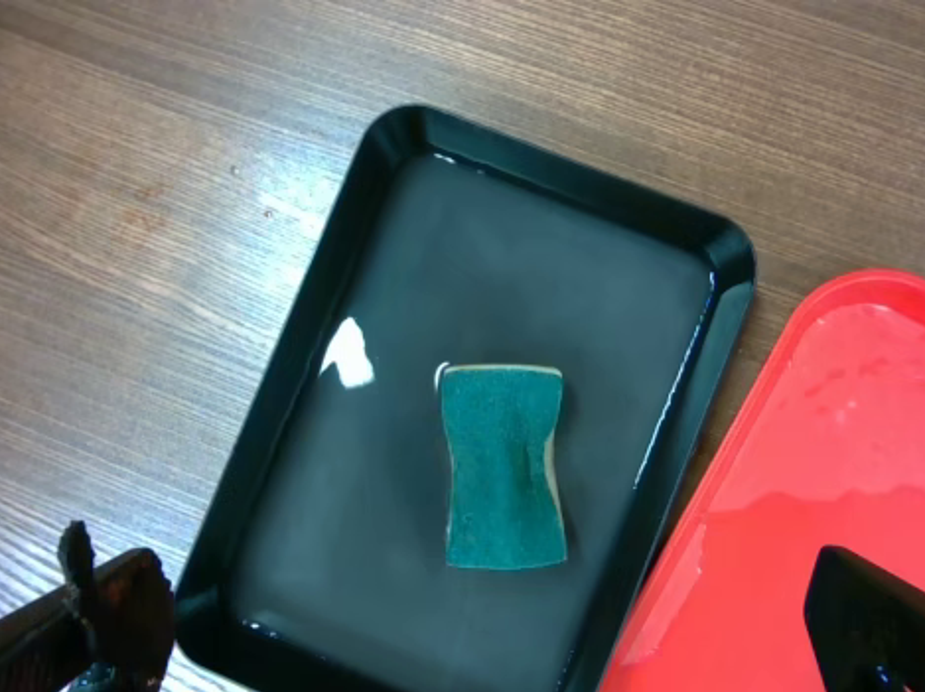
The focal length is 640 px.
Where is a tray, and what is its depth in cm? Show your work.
Position in the image: (499, 257)
Edge pixels: (270, 364), (661, 524)
Size in the image = sqrt((661 - 270)^2 + (524 - 364)^2) = 422 px
Physical size ≈ 19.1 cm
Depth = focal length * physical size / size in the image = 640 * 19.1 / 422 = 29.0 cm
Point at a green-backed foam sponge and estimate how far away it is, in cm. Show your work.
Position in the image: (499, 397)
Edge pixels: (500, 364), (505, 567)
Size in the image = sqrt((505 - 500)^2 + (567 - 364)^2) = 203 px
Physical size ≈ 8.9 cm
Depth = focal length * physical size / size in the image = 640 * 8.9 / 203 = 28.1 cm
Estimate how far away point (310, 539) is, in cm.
31.8
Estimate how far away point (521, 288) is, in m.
0.319
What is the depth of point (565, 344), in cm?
31.7
